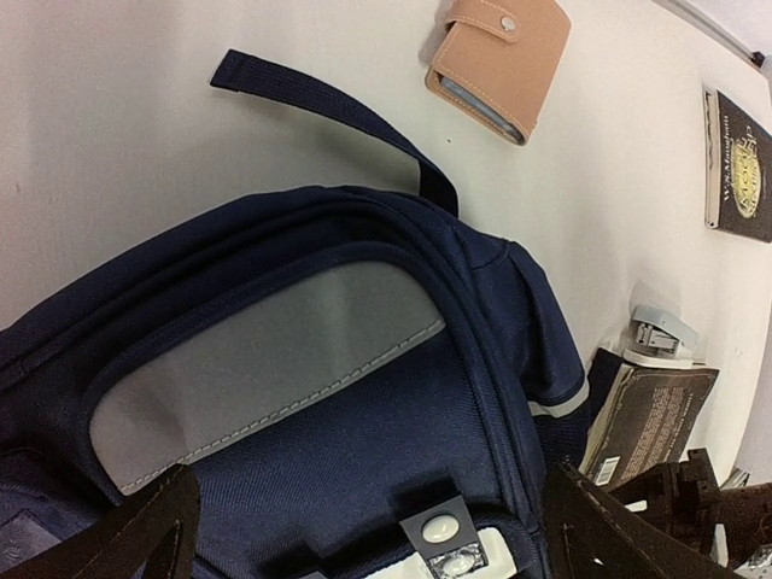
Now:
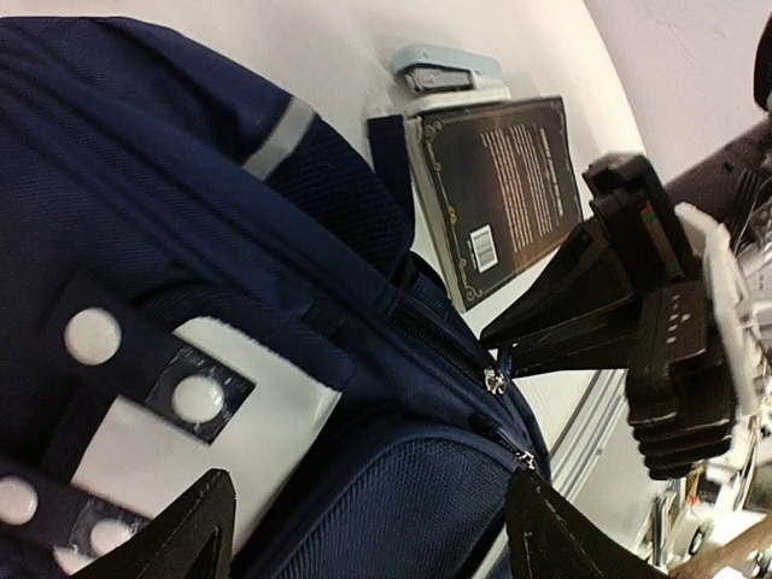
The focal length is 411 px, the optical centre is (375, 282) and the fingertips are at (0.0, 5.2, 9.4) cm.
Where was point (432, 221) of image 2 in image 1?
[591, 443]
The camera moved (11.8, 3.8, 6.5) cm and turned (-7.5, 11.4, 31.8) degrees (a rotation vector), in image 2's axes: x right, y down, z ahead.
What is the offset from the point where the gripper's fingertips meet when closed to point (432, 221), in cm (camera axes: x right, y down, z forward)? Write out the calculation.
In image 1: (591, 443)
Lens distortion: too large to triangulate
Depth ≈ 28.8 cm
Right of the camera = (x − centre x) × depth ÷ focal length = (432 − 375) × 28.8 ÷ 411 = 4.0 cm
Down from the camera = (y − centre y) × depth ÷ focal length = (221 − 282) × 28.8 ÷ 411 = -4.3 cm
From the fingertips = (right, down, depth) − fingertips = (4.0, -4.3, 28.8) − (0.0, 5.2, 9.4) = (4.0, -9.5, 19.4) cm
Between the fingers? no
